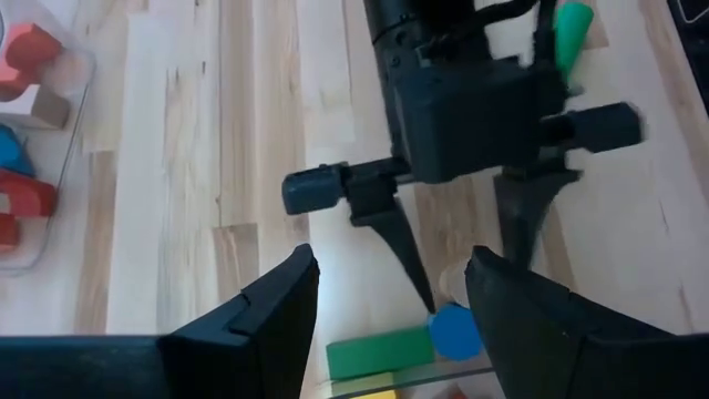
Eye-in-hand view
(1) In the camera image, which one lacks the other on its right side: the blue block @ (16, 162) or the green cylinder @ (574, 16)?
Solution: the green cylinder
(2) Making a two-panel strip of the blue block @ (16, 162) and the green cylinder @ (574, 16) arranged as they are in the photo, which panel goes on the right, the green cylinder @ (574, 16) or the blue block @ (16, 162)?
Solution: the green cylinder
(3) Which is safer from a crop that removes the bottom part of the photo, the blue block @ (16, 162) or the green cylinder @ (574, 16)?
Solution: the green cylinder
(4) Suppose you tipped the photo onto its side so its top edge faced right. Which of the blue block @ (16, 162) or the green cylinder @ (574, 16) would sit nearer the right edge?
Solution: the green cylinder
